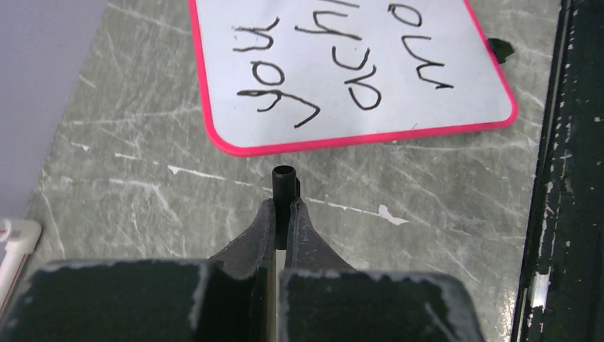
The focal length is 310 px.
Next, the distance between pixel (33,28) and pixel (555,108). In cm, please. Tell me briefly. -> In the real scene, pixel (33,28) and pixel (555,108) are separated by 72.7 cm, point to point.
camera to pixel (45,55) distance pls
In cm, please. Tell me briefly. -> The z-distance from the camera to pixel (45,55) is 51.1 cm.
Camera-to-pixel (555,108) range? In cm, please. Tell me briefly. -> Relative to the camera, pixel (555,108) sits at a depth of 29.4 cm.
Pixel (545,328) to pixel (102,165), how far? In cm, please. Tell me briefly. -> Pixel (545,328) and pixel (102,165) sit about 58.4 cm from each other.
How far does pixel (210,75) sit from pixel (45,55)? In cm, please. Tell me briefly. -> The distance separating pixel (45,55) and pixel (210,75) is roughly 48.4 cm.
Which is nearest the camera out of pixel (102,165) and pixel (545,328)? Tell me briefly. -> Comparing pixel (102,165) with pixel (545,328), the nearer to the camera is pixel (545,328).
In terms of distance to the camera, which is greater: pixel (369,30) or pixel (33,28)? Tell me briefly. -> Of pixel (369,30) and pixel (33,28), the one farther from the camera is pixel (33,28).
